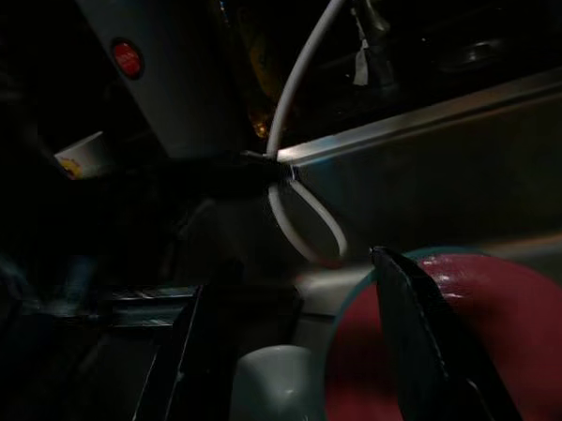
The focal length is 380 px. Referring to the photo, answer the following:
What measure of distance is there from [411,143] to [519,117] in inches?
3.40

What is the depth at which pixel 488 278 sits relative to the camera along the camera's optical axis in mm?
259

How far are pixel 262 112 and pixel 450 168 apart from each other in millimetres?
234

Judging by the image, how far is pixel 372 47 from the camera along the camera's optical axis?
43.6cm

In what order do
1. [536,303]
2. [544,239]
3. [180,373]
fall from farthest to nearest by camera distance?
[544,239] > [536,303] > [180,373]

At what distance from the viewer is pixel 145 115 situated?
429 mm

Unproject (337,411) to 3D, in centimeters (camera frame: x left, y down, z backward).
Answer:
(-3.5, 12.6, -24.0)

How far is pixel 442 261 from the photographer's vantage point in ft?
0.91

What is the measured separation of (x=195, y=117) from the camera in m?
0.43

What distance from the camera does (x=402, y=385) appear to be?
84 mm

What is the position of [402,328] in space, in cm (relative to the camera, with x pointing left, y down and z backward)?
(-2.7, 2.6, -8.6)

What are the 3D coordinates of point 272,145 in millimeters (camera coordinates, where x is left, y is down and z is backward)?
(9, -69, -404)

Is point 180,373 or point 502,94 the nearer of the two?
point 180,373

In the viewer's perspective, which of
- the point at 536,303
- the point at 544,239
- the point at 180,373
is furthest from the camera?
the point at 544,239

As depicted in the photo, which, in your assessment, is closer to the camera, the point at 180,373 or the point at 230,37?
the point at 180,373

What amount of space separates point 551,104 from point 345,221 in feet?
0.65

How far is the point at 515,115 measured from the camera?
31.3cm

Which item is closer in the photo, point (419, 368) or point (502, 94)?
point (419, 368)

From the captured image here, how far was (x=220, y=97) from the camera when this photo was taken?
449mm

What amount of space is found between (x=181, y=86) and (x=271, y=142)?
0.402 ft

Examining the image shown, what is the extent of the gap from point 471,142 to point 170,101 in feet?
1.02

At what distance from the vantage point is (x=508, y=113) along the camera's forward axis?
314 mm

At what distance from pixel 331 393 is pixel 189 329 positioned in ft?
0.66
